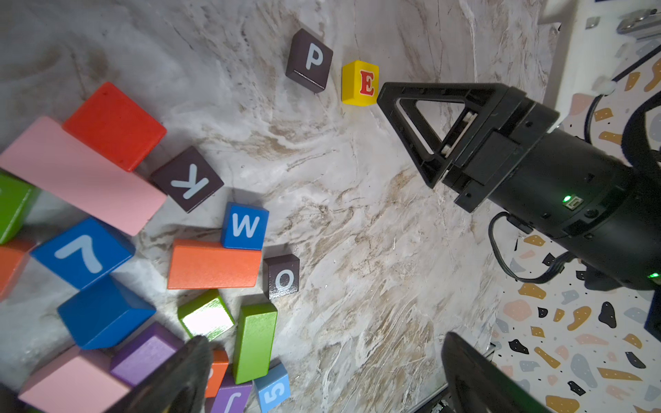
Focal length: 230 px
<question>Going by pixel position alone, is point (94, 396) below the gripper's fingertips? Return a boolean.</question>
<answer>True</answer>
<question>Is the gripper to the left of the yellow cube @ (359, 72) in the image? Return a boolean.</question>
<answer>True</answer>
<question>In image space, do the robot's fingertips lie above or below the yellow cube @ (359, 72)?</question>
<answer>Below</answer>
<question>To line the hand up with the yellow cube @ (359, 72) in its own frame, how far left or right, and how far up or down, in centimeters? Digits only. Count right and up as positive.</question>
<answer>[2.8, 10.0]</answer>
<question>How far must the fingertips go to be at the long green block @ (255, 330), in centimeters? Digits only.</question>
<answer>12.3</answer>
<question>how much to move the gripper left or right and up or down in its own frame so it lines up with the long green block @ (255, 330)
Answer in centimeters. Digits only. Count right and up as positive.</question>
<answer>[-5.9, -8.2]</answer>
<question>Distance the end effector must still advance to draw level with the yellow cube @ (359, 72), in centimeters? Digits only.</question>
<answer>16.5</answer>
